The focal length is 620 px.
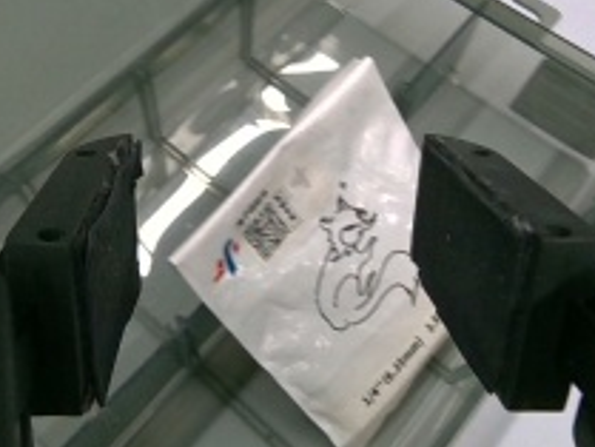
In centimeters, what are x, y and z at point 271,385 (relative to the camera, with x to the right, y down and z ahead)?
(-0.8, 4.8, 18.6)

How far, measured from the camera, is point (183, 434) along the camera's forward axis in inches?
7.01

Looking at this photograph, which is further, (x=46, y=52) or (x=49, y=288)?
(x=46, y=52)

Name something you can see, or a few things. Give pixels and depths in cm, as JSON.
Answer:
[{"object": "squirrel drawing", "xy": [348, 257], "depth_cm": 17.1}]

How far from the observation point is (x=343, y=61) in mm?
236

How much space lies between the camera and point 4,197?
0.545ft

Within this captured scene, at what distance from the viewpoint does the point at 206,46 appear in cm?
20.6

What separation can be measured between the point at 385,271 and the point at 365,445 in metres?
0.050

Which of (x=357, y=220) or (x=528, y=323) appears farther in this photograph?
(x=357, y=220)

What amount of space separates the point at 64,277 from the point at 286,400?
0.400 ft

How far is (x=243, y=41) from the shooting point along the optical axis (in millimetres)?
223

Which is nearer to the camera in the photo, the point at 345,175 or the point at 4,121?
the point at 345,175

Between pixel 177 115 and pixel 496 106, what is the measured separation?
0.118 m

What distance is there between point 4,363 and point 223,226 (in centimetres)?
8.9

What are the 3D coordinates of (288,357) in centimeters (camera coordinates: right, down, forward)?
(-0.3, 3.5, 16.5)

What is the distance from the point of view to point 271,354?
6.40 inches

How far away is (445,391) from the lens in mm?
191

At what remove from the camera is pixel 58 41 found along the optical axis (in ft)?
0.737
